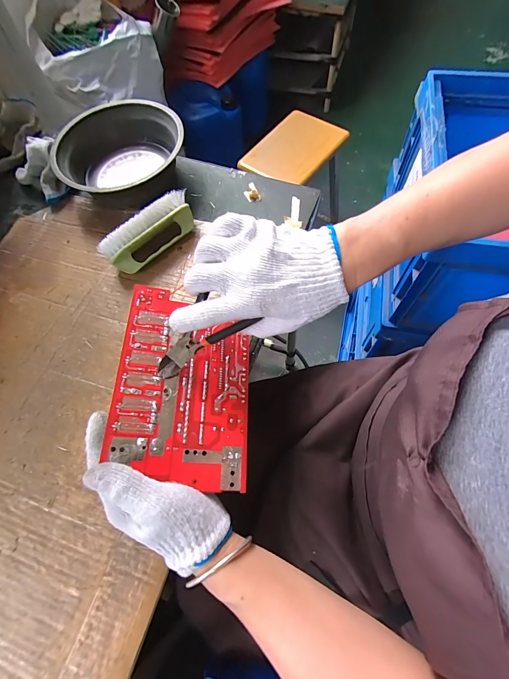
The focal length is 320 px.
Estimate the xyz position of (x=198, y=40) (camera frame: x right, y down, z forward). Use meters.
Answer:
(-0.203, -1.090, 1.171)

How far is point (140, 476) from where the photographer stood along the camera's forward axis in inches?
10.31

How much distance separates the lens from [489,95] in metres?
0.536

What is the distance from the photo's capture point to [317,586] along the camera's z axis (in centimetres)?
28.0

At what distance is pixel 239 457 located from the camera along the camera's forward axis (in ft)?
1.013

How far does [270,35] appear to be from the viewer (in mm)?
1402

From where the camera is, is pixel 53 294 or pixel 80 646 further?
pixel 53 294

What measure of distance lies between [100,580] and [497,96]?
0.862 metres

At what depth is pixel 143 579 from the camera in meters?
0.300

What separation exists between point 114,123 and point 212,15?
3.229 ft

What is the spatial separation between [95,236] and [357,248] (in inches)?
15.30

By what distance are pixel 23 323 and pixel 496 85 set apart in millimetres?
802

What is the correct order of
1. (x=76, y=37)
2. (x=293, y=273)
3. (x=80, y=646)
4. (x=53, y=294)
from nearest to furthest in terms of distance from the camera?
(x=293, y=273), (x=80, y=646), (x=53, y=294), (x=76, y=37)

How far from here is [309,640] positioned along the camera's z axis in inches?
9.58

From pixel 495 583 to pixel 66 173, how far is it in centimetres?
58.9

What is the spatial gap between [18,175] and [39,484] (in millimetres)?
472

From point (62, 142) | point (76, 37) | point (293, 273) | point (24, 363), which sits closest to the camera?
point (293, 273)

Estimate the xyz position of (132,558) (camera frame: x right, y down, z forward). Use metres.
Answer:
(-0.116, 0.208, 0.309)

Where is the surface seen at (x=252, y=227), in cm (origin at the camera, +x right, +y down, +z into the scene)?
(-0.2, -9.1, 26.3)

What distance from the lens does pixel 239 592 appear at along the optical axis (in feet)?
0.832

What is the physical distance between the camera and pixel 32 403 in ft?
1.219

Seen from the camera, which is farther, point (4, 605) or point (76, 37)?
point (76, 37)

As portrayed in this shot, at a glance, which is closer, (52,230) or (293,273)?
(293,273)
